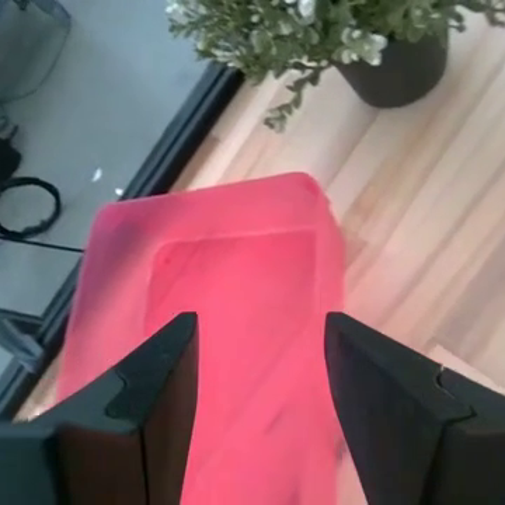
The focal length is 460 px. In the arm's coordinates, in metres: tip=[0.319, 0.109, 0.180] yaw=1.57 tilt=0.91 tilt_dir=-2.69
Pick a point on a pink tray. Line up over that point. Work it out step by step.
Pink tray: pixel (219, 281)
Spot straight below the gripper: (407, 414)
Offset right in the picture ≈ -0.123 m
Offset up in the picture ≈ 0.107 m
Picture right, in the arm's axes = (cos(yaw), sin(yaw)) = (cos(1.57), sin(1.57)) = (0.001, 1.000)
Picture up, in the arm's axes = (-sin(yaw), cos(yaw)) = (-1.000, 0.001)
Move = offset right × picture right + offset up × picture up = -0.123 × (0.001, 1.000) + 0.107 × (-1.000, 0.001) = (-0.107, -0.123) m
Goal = tip + move = (0.319, 0.109) + (-0.107, -0.123) = (0.212, -0.014) m
Length of the move = √((-0.107)² + (-0.123)²) = 0.163 m
Already lined up (within 0.02 m)? 0.163 ≥ 0.02, so no
